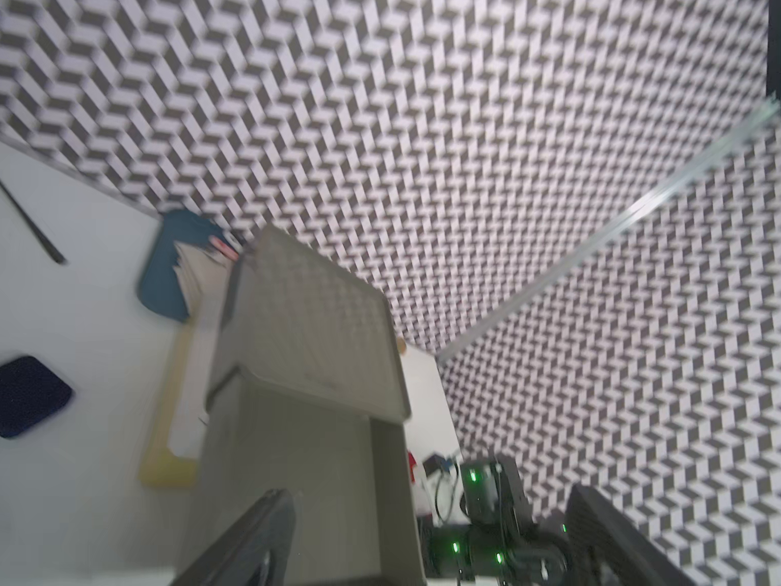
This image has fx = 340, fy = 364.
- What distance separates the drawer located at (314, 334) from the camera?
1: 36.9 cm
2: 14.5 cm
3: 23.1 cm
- 1
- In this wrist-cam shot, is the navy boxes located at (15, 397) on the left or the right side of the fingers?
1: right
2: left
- 2
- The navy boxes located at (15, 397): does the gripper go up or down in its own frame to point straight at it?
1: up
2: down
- 2
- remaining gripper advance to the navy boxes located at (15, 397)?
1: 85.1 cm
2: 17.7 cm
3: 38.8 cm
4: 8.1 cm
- 2
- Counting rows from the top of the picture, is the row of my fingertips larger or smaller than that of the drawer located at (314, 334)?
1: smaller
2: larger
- 2
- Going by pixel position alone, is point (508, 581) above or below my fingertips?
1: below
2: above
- 1
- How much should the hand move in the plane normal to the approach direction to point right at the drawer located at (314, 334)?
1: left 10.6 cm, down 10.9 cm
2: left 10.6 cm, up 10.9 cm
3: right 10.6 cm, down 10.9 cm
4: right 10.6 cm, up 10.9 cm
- 1
